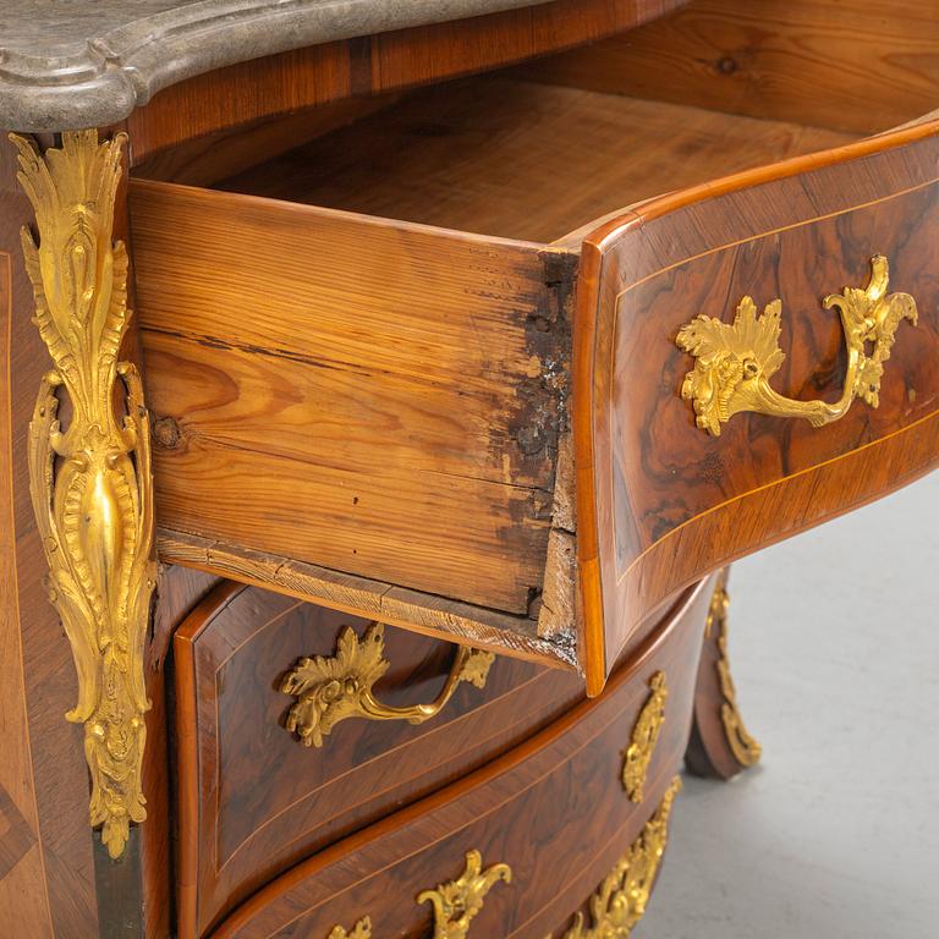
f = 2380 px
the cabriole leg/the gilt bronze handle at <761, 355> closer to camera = the gilt bronze handle
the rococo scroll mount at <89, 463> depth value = 1.34 m
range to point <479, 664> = 1.66 m
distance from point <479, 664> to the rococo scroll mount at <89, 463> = 0.41 m
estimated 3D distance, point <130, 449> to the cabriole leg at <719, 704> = 1.06 m
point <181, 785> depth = 1.47 m
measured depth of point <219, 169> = 1.66 m
